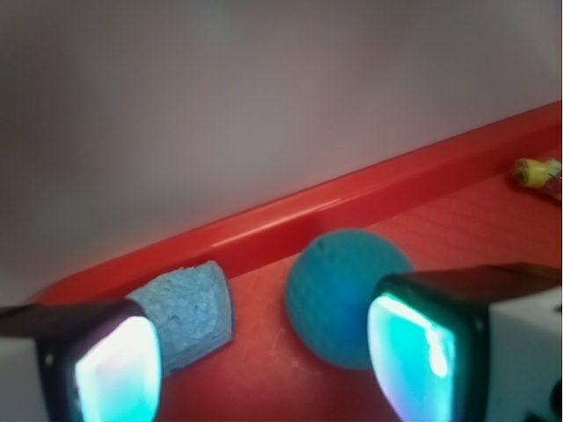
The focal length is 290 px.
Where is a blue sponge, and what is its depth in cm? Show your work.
Position in the image: (188, 303)
Endpoints: (170, 272), (207, 353)
Apparent size = sqrt((207 - 170)^2 + (353 - 272)^2) = 89 px
Physical size: about 2.9 cm
Distance from the camera = focal length * physical size / apparent size = 290 * 2.9 / 89 = 9.4 cm
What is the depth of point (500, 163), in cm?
12.5
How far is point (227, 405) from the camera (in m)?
0.09
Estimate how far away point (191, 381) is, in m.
0.10
